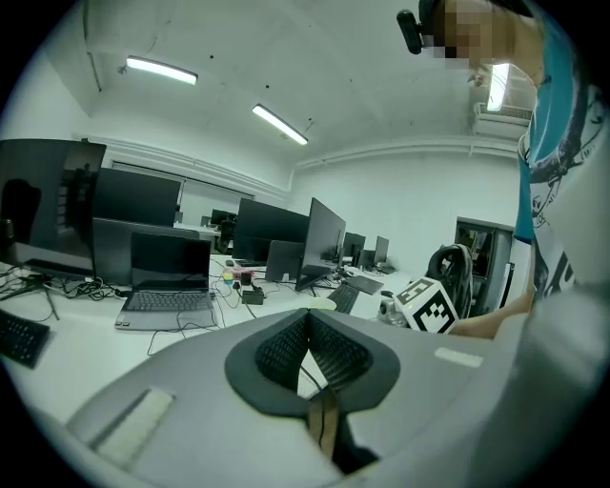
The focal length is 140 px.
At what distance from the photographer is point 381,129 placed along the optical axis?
217.3 cm

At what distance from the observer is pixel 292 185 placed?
3.83 meters

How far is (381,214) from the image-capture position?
2.30m

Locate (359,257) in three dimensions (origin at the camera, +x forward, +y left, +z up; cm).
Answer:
(161.7, -61.8, -19.6)

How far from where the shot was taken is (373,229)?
237.9 cm

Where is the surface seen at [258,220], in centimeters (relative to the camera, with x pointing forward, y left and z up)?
(84.2, 29.2, 12.5)

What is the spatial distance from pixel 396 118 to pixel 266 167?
2972 mm

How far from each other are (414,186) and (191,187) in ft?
14.49

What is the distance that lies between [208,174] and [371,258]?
3.41 metres

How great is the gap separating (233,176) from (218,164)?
0.48 m

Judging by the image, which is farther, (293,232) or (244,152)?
(244,152)

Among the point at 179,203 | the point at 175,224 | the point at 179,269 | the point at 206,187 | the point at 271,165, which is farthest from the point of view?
the point at 271,165

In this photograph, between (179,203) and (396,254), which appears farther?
(179,203)

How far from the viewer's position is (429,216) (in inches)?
70.94

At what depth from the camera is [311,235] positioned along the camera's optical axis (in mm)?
543

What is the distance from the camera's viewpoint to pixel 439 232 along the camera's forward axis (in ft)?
5.54

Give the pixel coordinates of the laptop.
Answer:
[172,285]

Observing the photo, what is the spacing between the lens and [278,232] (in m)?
0.94
